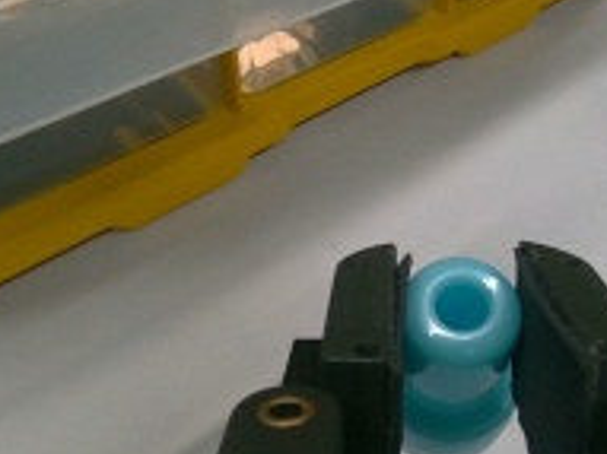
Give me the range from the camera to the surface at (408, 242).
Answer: ~10.7 in
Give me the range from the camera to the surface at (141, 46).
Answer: ~5.6 in
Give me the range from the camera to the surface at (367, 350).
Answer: ~3.0 in
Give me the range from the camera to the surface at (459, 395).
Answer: ~3.6 in
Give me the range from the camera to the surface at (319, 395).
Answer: ~2.9 in
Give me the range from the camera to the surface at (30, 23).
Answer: ~5.0 in
